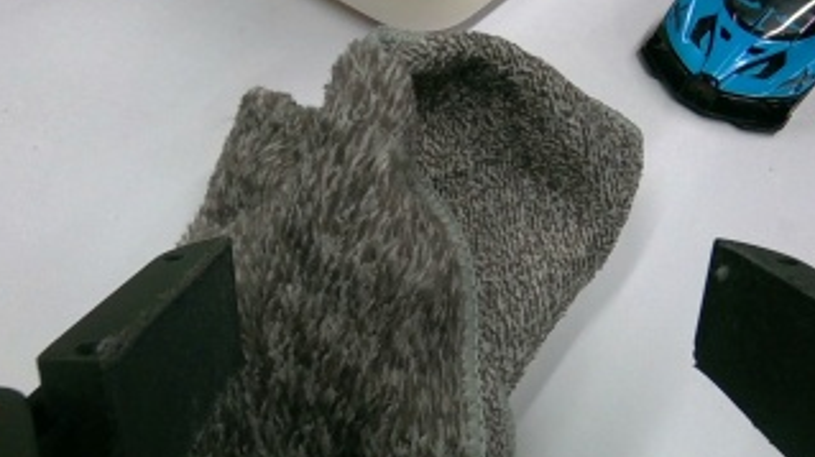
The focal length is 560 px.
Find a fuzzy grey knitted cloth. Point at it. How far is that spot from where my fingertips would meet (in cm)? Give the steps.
Where the fingertips would meet: pixel (469, 259), depth: about 11.2 cm
Fuzzy grey knitted cloth: pixel (417, 205), depth: about 14.0 cm
Ahead = object depth - fingertip depth = 14.0 - 11.2 = 2.8 cm
Right of the fingertips: about -1.0 cm
Down from the fingertips: about -1.2 cm
Straight-line distance = sqrt(ahead^2 + right^2 + down^2) = sqrt(2.8^2 + (-1.0)^2 + (-1.2)^2) = 3.2 cm
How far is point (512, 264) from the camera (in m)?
0.17
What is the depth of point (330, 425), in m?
0.11
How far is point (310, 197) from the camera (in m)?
0.12
